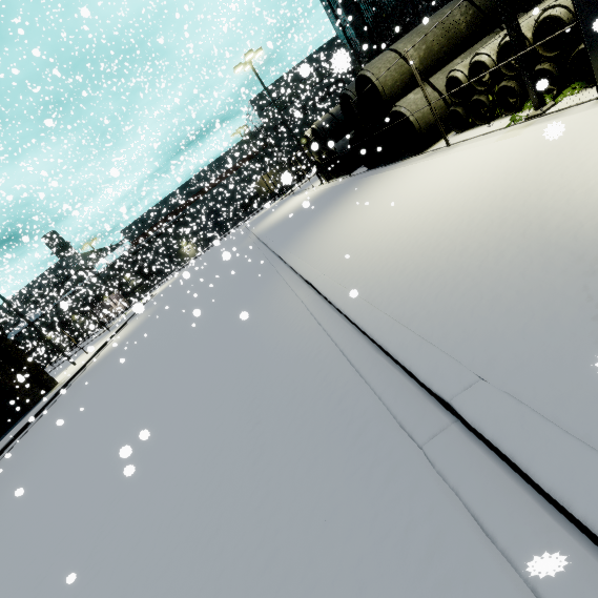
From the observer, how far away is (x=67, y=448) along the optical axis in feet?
30.8

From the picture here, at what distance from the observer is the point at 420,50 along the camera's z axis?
41.7 feet

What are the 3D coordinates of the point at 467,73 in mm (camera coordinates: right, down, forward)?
(4917, -6606, 10260)

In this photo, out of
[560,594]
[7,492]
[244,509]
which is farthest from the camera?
[7,492]

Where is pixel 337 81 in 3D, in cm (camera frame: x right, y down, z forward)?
(669, -3791, 6052)

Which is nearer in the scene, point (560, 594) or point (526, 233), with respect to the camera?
point (560, 594)

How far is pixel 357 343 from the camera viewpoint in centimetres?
466

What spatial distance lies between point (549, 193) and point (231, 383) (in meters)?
5.75

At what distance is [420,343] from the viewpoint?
3.54 m

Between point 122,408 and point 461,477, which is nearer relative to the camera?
point 461,477

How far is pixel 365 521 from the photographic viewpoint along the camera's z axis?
2611mm

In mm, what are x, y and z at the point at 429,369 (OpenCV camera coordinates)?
(1210, 664, 3145)

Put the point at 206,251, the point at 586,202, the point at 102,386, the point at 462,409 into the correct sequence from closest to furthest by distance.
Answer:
1. the point at 462,409
2. the point at 586,202
3. the point at 102,386
4. the point at 206,251

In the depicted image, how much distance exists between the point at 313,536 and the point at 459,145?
11174 millimetres

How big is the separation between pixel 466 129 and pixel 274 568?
42.8 ft

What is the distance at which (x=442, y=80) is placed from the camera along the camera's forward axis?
12339 mm

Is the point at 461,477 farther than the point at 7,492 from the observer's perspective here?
No

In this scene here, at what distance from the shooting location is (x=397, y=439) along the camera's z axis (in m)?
3.07

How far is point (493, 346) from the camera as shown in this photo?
2975 millimetres

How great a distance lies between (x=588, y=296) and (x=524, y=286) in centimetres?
58

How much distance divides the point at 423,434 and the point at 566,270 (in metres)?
2.06

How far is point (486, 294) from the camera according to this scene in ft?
11.8

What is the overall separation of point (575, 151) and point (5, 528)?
1298 centimetres
